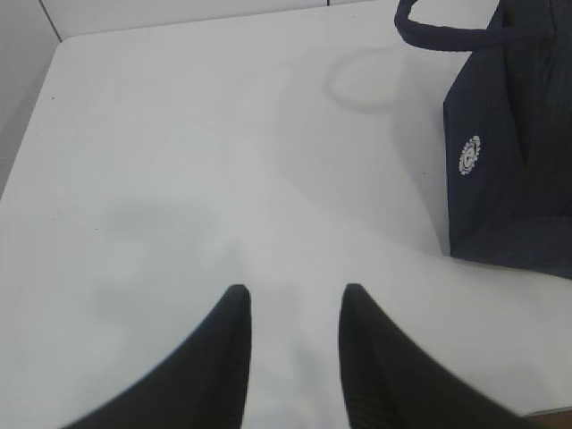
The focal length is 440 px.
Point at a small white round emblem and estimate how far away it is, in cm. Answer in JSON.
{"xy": [469, 155], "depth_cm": 37.2}
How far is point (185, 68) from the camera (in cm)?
58.7
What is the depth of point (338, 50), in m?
0.59
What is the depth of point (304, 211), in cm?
43.6
